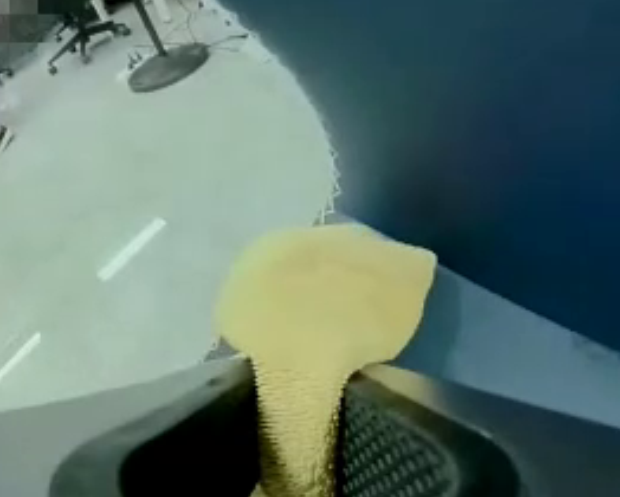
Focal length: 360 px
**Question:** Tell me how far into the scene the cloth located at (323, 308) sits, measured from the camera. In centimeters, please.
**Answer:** 11.5 centimeters

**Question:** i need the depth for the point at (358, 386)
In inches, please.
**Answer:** 3.8 inches

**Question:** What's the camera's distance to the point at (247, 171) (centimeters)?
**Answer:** 93.2 centimeters

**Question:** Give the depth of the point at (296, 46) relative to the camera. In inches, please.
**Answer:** 4.0 inches

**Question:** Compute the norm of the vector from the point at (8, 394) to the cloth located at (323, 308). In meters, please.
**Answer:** 0.988 meters

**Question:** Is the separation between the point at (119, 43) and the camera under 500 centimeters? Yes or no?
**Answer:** yes

